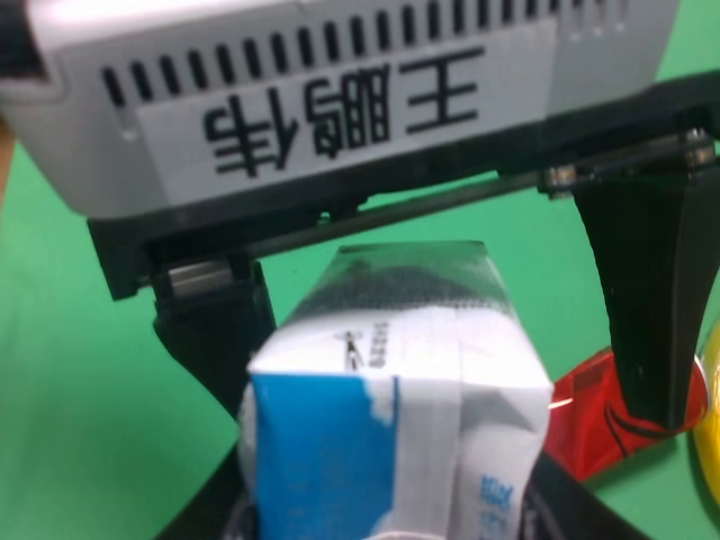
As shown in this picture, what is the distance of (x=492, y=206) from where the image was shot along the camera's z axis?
1.444 feet

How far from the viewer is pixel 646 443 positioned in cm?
38.2

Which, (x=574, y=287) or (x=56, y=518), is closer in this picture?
(x=56, y=518)

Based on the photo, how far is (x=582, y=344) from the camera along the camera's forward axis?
1.371 feet

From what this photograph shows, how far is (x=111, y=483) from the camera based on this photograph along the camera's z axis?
0.380 m

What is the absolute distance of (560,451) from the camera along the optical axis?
37.1 cm

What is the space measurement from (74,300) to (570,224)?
0.308 metres

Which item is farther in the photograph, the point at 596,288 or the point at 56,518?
the point at 596,288

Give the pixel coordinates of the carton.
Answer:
[394,428]

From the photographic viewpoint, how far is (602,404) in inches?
14.83

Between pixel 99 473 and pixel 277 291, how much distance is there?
0.140 meters

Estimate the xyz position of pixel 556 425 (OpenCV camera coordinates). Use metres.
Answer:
(0.105, 0.084, 0.373)

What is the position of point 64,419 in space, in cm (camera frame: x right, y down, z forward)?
(-16.6, 8.3, 38.6)

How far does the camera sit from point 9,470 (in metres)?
0.374

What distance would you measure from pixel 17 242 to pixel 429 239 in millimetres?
248

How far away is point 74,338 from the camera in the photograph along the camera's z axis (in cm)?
39.9

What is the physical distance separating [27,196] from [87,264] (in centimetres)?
5.8
